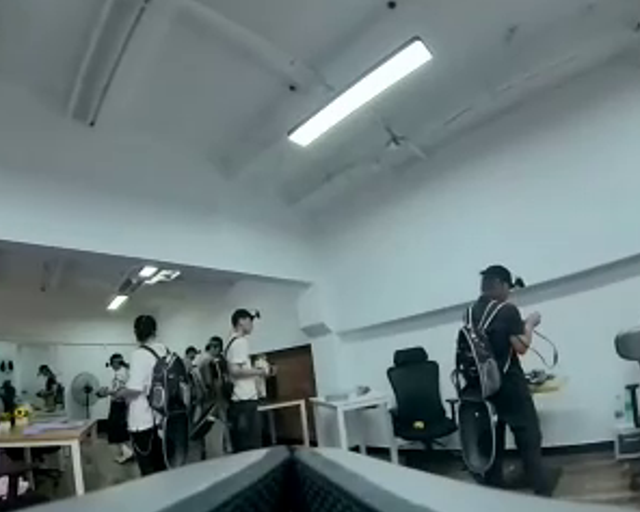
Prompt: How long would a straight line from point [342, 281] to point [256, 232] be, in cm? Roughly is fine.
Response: About 120 cm.

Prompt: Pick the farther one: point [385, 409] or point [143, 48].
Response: Point [385, 409].

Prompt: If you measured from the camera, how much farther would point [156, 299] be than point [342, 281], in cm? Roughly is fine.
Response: About 113 cm.

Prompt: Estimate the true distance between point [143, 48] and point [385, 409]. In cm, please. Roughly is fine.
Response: About 362 cm.

